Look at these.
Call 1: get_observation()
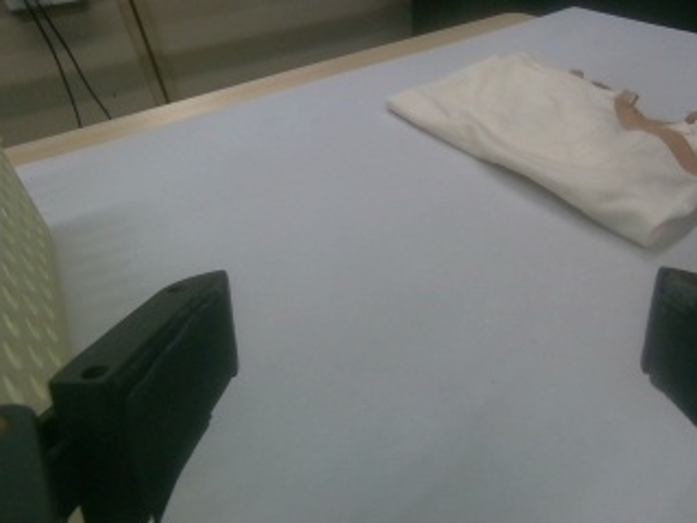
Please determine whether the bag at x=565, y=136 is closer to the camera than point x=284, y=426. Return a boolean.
False
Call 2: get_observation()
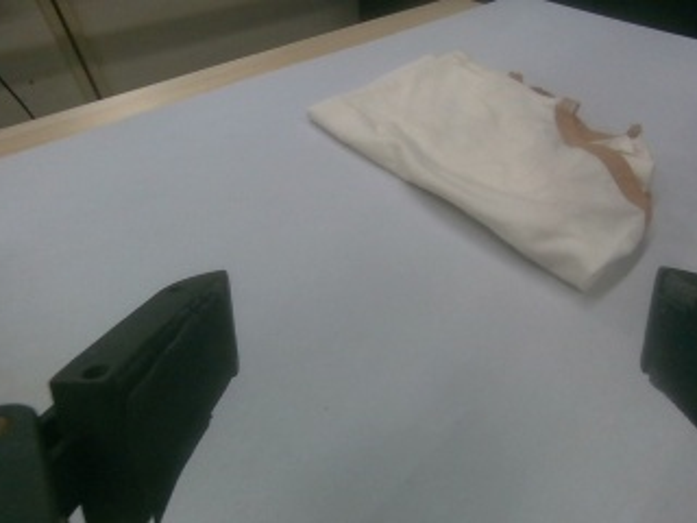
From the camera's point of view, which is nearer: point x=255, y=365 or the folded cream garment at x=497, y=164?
Point x=255, y=365
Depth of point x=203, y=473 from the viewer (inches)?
Approx. 6.7 inches
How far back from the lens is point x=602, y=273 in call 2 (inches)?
Approx. 8.6 inches
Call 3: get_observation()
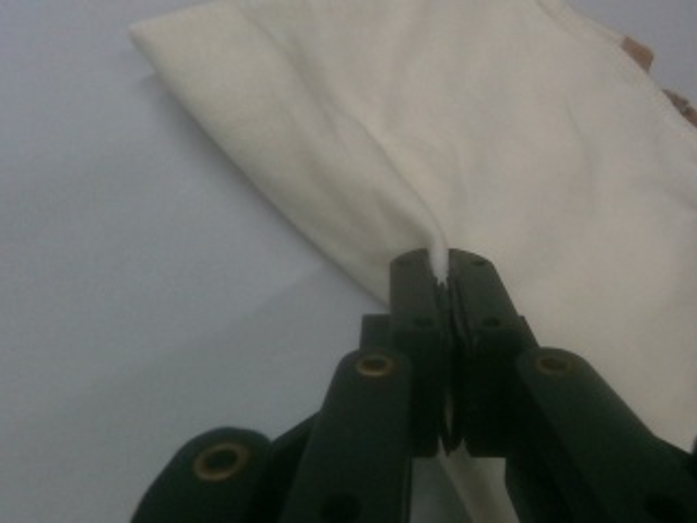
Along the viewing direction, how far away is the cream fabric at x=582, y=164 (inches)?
Approx. 4.8 inches
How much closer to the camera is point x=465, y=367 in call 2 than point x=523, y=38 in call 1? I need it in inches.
12.1 inches
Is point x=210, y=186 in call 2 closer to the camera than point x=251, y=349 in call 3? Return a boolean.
False
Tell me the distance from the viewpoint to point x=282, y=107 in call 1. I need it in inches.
Approx. 15.9 inches
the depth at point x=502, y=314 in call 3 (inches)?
Approx. 3.1 inches
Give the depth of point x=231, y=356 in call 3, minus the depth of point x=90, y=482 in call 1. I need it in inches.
1.6 inches
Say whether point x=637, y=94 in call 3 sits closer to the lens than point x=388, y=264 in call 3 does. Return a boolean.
False
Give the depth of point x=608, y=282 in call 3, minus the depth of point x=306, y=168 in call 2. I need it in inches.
-8.1 inches
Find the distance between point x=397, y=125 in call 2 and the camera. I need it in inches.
Approx. 12.7 inches
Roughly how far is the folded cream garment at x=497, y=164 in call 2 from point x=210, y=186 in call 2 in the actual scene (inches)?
Approx. 6.9 inches
